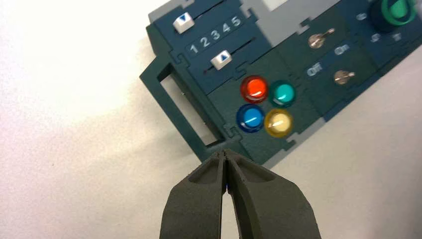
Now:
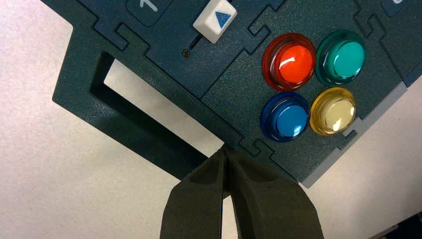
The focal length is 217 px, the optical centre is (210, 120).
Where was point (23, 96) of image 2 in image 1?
[121, 129]
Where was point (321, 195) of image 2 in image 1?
[325, 226]
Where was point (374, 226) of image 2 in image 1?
out of view
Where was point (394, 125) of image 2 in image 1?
[371, 164]
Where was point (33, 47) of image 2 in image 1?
[134, 103]
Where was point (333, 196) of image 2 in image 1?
[337, 228]
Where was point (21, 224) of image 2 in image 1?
[92, 225]
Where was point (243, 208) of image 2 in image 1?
on the gripper
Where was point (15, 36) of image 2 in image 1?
[127, 97]
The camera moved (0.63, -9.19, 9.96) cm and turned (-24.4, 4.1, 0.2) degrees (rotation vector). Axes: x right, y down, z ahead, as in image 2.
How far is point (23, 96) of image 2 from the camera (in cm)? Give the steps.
Match in image 1: (121, 129)
Lens distortion: small
Without the rotation = (121, 129) rotated by (24.4, -4.1, -0.2) degrees = (94, 31)
Shift in x = 94 - 23 = 71 px
Pixels from centre = 94 - 210 = -116 px
Depth = (focal length * move right - pixels from centre * move ahead) / shift = (217 * 0.63 - (-116) * 9.96) / 71 = (136.71 - (-1155.36)) / 71 = 1292.07 / 71 = 18.2 cm
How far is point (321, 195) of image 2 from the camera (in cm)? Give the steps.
Match in image 1: (325, 226)
Lens distortion: small
Without the rotation = (325, 226) rotated by (24.4, -4.1, -0.2) degrees = (296, 124)
Shift in y = 124 - 195 = -71 px
Pixels from centre = 124 - 120 = 4 px
Depth = (focal length * move down - pixels from centre * move ahead) / shift = (217 * (-9.19) - 4 * 9.96) / (-71) = (-1994.23 - 39.84) / (-71) = -2034.07 / (-71) = 28.6 cm
